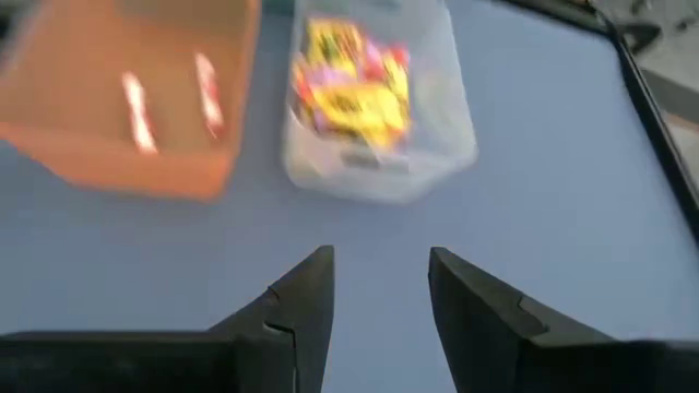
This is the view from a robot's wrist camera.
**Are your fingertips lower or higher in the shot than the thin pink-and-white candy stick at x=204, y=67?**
Lower

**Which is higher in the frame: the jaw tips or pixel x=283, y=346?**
The jaw tips

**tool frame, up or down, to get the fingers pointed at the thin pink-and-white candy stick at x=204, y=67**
Up

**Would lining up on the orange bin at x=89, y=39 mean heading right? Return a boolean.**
False

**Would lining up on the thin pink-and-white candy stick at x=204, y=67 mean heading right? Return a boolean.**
False

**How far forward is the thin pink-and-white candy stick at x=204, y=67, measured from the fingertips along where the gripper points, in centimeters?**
Around 23.2cm

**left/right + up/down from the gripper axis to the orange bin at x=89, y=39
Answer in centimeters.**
Left by 20.9cm, up by 7.5cm

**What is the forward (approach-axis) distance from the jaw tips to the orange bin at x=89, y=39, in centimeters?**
Around 19.3cm

